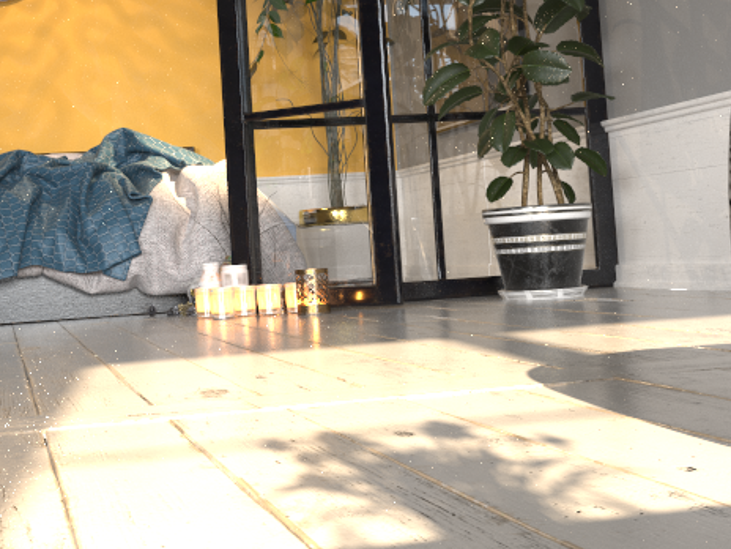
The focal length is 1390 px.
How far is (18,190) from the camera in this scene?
5.07 metres

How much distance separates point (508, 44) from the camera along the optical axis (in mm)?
4489

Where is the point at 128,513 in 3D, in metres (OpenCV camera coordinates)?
(-0.20, 0.20, 1.17)

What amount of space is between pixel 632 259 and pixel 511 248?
2.22 feet

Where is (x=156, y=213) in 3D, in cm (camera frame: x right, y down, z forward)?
(-76, -22, 505)

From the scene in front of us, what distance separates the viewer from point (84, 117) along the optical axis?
283 inches

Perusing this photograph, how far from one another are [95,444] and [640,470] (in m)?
0.67

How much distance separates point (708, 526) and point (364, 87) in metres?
3.53

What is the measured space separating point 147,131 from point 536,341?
485 cm

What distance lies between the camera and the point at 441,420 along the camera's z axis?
64.7 inches

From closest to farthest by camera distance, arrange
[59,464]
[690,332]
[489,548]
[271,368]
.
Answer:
[489,548] < [59,464] < [271,368] < [690,332]

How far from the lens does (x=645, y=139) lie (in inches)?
188

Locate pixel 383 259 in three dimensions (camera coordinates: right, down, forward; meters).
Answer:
(0.06, -0.05, 4.43)

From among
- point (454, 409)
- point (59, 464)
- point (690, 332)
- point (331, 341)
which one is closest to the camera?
point (59, 464)

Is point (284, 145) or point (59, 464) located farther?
point (284, 145)

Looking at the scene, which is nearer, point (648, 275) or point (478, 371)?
point (478, 371)

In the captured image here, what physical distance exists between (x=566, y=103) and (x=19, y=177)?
6.73ft

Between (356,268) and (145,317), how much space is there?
0.84 m

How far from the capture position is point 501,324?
3325mm

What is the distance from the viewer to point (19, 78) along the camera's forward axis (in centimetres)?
710

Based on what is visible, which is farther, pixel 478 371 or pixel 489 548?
pixel 478 371

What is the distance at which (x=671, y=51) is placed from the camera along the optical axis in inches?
179

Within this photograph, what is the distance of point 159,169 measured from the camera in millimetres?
5267
